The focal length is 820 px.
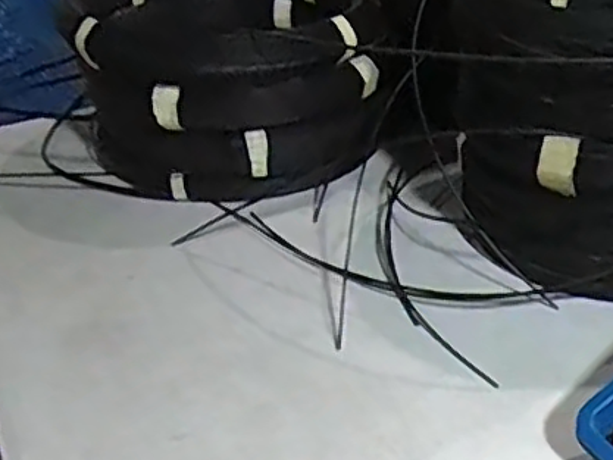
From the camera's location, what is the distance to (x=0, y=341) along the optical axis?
61.6 centimetres

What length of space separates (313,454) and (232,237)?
0.261m

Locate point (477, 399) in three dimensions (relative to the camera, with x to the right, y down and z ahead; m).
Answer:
(0.112, 0.111, 0.527)

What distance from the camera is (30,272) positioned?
694 millimetres

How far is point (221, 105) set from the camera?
2.283ft

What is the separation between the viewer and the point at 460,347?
1.875 feet

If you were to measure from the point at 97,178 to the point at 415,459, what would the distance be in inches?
16.87

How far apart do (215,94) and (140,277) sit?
0.526ft

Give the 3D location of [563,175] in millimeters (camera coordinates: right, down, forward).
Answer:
(177, -38, 555)

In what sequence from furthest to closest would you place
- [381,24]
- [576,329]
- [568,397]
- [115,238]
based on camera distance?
[381,24] → [115,238] → [576,329] → [568,397]

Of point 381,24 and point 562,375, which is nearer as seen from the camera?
point 562,375

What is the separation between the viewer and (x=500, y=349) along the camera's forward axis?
1.851ft

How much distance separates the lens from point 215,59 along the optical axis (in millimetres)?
681

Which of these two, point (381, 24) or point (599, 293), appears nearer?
point (599, 293)

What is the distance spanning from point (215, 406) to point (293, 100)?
28.5 centimetres

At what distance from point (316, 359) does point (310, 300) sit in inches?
2.78

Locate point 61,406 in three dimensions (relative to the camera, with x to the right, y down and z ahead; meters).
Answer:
(-0.162, 0.117, 0.558)

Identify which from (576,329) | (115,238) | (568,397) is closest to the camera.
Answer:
(568,397)

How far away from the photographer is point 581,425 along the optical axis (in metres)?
0.459

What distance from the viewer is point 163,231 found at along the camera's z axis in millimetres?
717

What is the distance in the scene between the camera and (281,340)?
1.939 ft

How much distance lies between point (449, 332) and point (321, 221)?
0.184 meters
